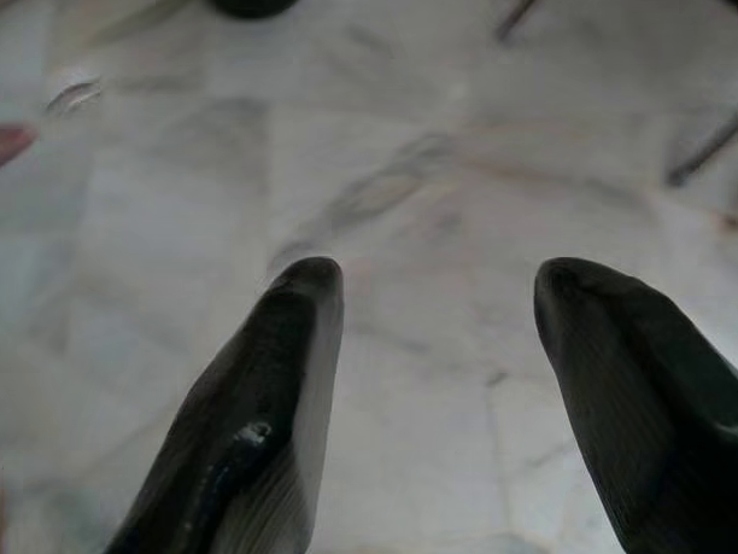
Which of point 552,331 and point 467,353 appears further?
point 467,353

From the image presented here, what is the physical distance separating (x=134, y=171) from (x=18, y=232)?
22.1cm

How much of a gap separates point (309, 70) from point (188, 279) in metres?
0.446

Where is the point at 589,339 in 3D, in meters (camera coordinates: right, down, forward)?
(0.034, 0.010, 0.076)

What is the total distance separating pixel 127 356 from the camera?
2.613 feet

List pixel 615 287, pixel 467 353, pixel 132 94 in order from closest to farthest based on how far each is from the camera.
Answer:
pixel 615 287, pixel 467 353, pixel 132 94

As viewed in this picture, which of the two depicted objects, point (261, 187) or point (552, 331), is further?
point (261, 187)

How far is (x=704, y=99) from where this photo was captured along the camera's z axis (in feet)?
2.876

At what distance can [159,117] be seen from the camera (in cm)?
89.6

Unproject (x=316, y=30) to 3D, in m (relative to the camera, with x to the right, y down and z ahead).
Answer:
(-0.103, -0.479, 0.945)

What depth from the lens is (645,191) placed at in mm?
834

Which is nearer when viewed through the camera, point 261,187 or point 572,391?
point 572,391

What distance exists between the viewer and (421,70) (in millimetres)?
908

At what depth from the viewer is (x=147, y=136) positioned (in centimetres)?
88.5

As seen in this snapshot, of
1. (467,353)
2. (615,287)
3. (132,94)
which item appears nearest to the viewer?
(615,287)

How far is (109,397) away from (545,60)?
96.8 cm

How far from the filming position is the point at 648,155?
2.792 ft

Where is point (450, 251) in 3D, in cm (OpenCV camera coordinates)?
(13.3, -4.2, 81.0)

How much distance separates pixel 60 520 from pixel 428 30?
1.068 meters

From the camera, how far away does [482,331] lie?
0.776 metres

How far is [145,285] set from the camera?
81.3 centimetres

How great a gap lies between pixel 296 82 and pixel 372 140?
0.622 ft

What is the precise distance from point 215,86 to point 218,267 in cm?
35.8
